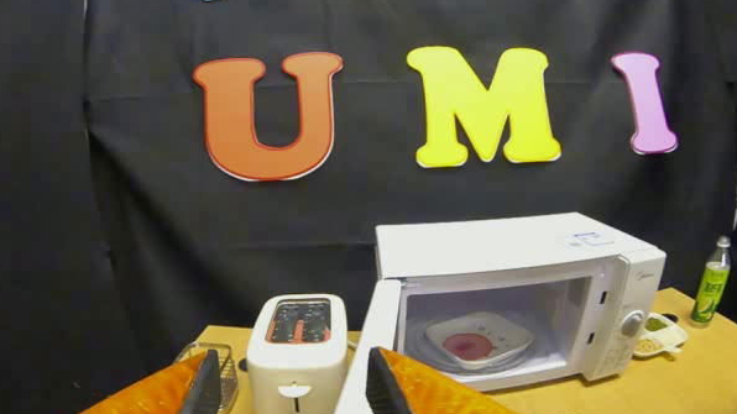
How far is the spot at (105, 316) from me, looking through this camera (mm)? A rough figure will do.
680
The toaster @ (297, 361) vs the spot at (418, 228): is the first one nearer the camera? (Y/N)
Y
Say the depth of the spot at (173, 109). Give it in mm. A rough figure will do.
712
Find the distance between the spot at (50, 240) and the camera. Give it in mm. A rough figure will do.
566
If I drew a straight line from the spot at (418, 228) to the toaster @ (297, 361), how long would it be (mm)? A rough figure will do.
339
How far does the camera sit from the spot at (266, 314) (mm)? A rough figure will do.
508
How far into the scene is the spot at (501, 66), counting from the camera (mm)? A rough figure will do.
799
Based on this photo, what's the distance between the spot at (50, 240) and the spot at (69, 37) (mm)? A rough figure will do.
480
